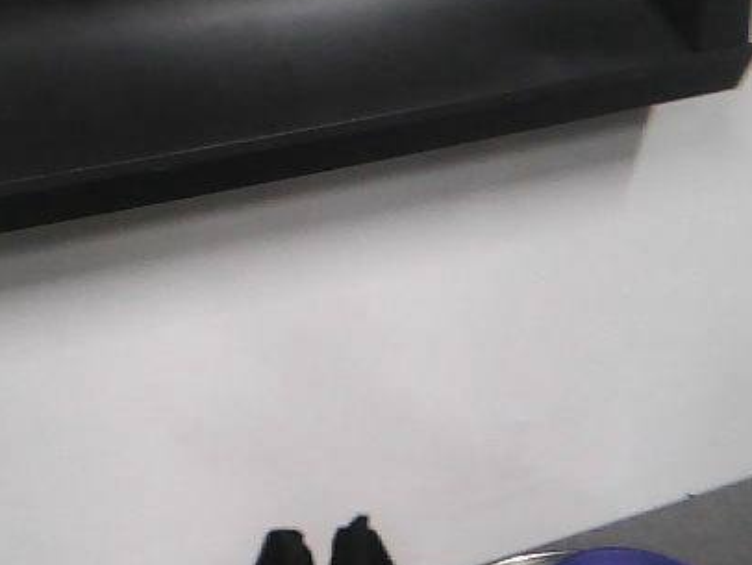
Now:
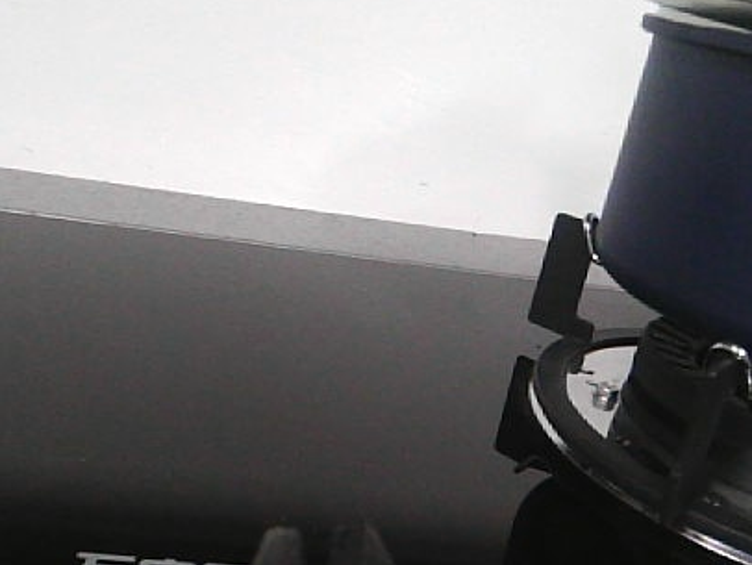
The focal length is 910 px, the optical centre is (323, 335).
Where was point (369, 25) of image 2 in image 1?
[154, 508]
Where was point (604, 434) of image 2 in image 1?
out of view
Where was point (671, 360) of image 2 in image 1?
out of view
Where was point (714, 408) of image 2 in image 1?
out of view
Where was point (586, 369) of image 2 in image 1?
out of view
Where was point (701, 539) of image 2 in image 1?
out of view
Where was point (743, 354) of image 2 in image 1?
out of view
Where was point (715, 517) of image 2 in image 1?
out of view
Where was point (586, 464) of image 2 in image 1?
out of view
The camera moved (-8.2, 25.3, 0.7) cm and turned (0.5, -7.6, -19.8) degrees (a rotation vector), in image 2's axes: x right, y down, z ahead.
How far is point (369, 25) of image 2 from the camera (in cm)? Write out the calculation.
In image 1: (154, 508)
Lens distortion: small
Corrected for the turn = (154, 508) rotated by (-0.5, 7.6, 19.8) degrees = (225, 467)
Disparity in y = 467 - 25 = 442 px
Pixels from centre = 467 - 335 = 132 px
Depth = (focal length * move down - pixels from centre * move ahead) / disparity = (910 * 25.3 - 132 * 0.7) / 442 = (23023 - 92.4) / 442 = 22930.6 / 442 = 51.9 cm
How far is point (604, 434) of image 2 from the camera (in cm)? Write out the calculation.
In image 1: out of view, so can't triangulate
Depth by eye: about 32.0 cm
